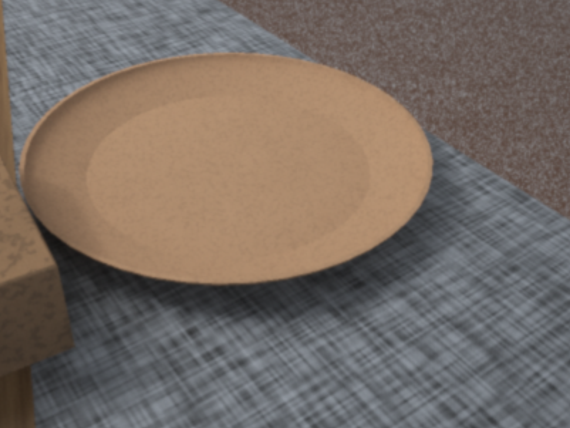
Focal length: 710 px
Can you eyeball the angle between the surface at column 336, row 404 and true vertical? 90 deg.
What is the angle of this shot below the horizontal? 39 deg.
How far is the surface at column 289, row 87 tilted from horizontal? 21 deg.
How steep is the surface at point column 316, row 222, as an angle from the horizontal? 0 deg.
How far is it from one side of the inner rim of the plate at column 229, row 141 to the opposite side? 20.1 centimeters.
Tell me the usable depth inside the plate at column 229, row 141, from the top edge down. 1.4 centimeters.
